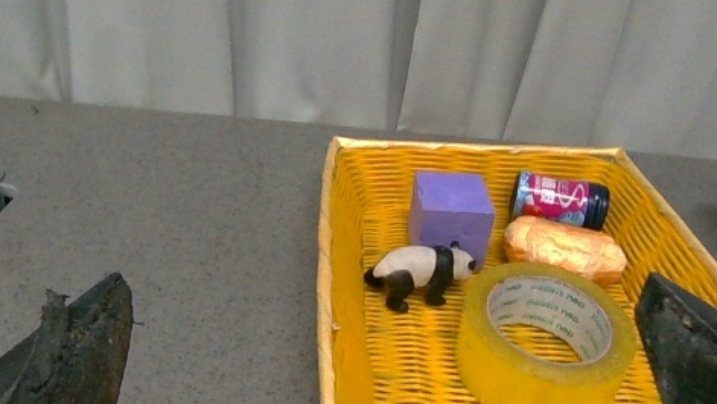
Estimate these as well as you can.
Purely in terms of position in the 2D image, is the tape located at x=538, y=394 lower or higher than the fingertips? lower
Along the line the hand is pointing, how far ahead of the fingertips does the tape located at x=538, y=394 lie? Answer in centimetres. 17.8
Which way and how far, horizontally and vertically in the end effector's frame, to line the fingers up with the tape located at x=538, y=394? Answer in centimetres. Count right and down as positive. 12.3, 23.1
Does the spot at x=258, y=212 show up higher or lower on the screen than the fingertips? higher
